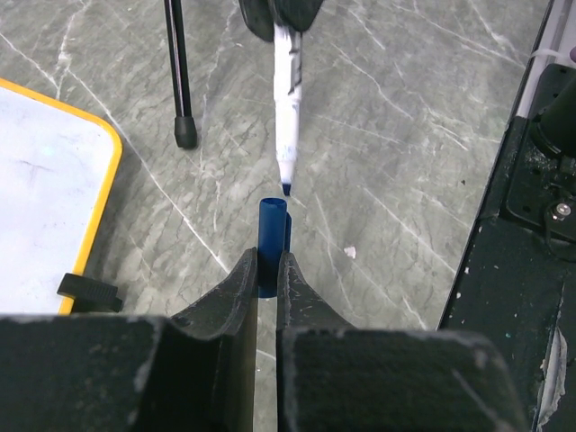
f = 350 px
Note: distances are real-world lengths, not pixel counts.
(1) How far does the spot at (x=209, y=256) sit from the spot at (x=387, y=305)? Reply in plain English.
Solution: roughly 0.129 metres
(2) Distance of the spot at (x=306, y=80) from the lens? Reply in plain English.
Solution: Looks like 0.350 metres.
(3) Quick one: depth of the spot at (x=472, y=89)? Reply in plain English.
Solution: 0.343 metres from the camera.
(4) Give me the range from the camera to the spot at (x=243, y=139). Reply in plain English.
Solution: Estimated at 0.311 metres.
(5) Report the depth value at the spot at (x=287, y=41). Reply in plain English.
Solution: Its depth is about 0.115 metres.
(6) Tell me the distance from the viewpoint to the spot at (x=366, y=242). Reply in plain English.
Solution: Roughly 0.260 metres.
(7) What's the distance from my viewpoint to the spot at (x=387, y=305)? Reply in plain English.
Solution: Roughly 0.237 metres.
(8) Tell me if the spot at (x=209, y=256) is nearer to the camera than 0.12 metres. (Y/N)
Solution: N
